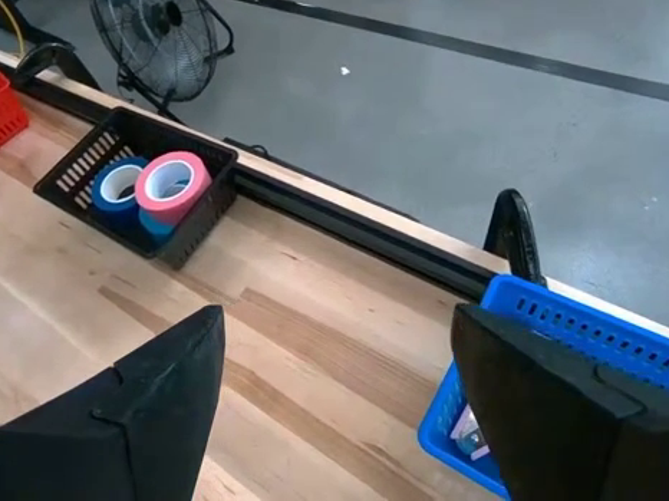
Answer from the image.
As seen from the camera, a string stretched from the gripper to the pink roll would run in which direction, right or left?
Left.
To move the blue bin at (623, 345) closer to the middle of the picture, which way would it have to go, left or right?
Left.
